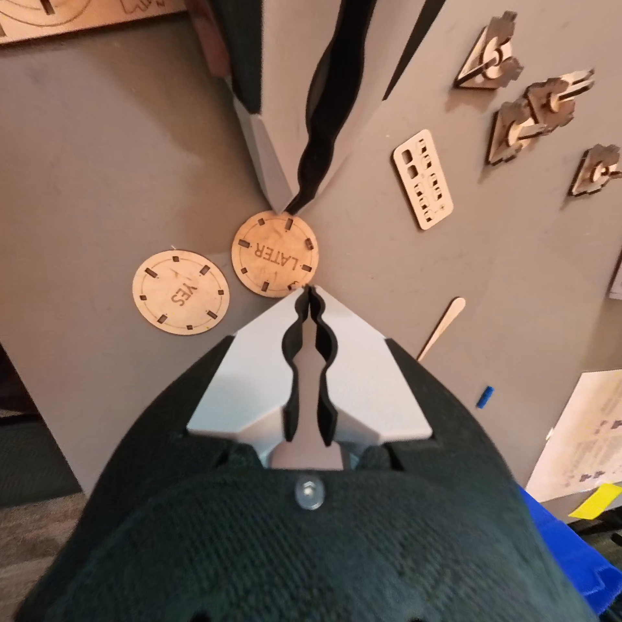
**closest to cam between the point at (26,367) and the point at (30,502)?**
point at (26,367)

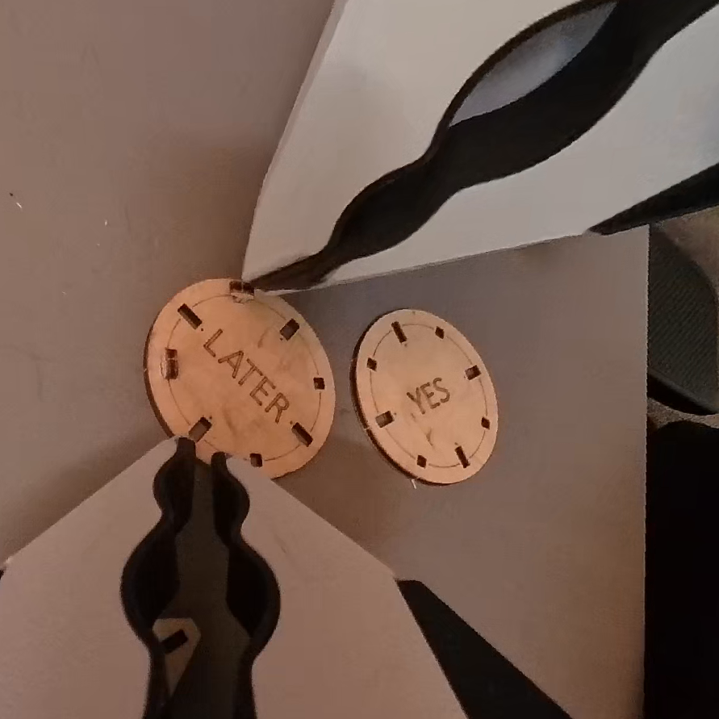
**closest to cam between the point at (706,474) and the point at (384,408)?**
point at (384,408)

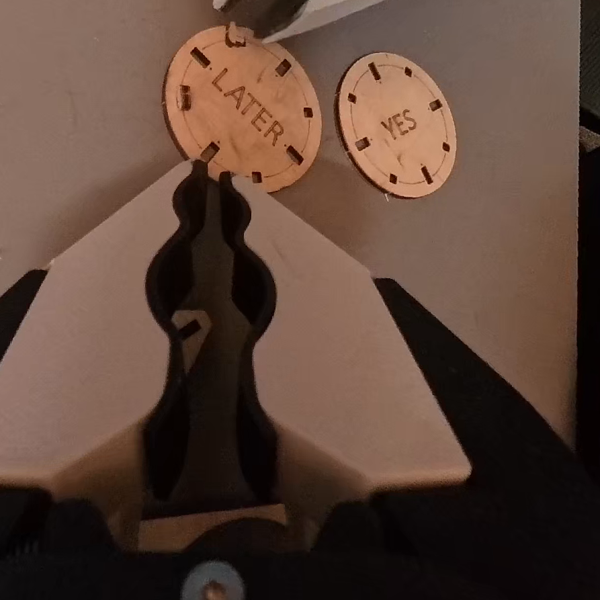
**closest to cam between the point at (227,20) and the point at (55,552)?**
point at (55,552)

